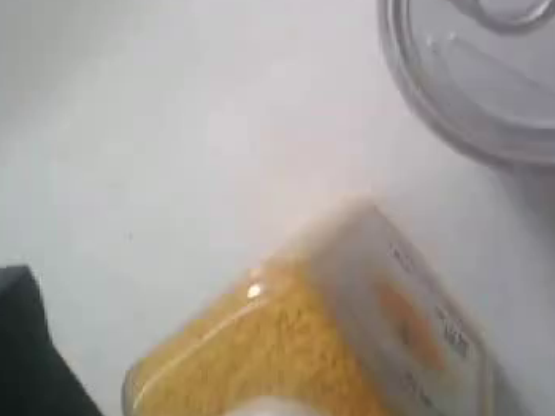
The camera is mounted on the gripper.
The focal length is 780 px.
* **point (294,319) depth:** 177 millimeters
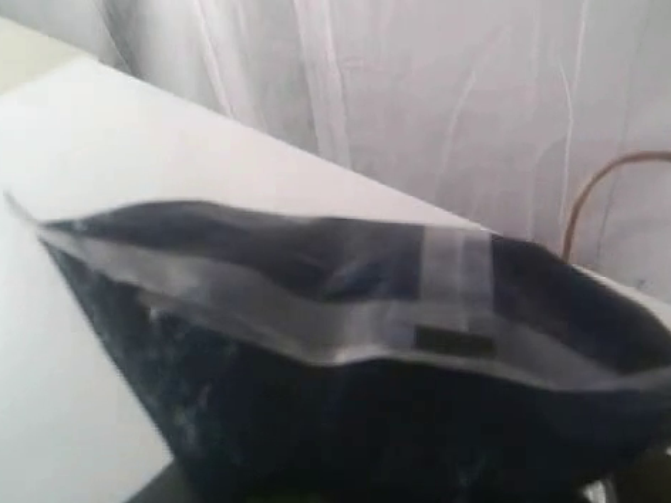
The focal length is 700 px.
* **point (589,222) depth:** 790 millimeters
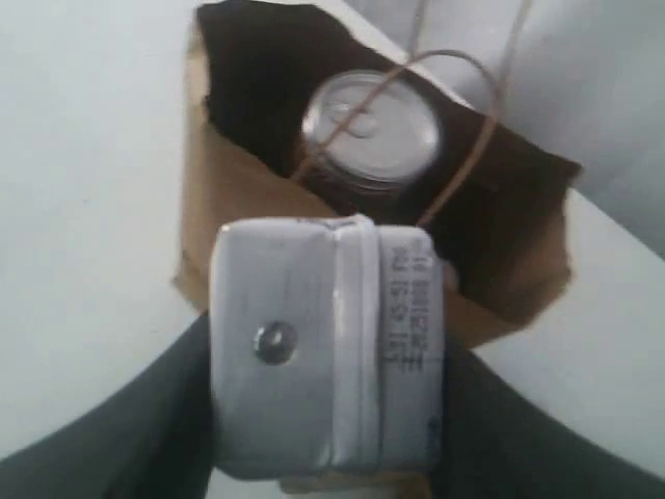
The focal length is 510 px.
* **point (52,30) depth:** 650 millimeters
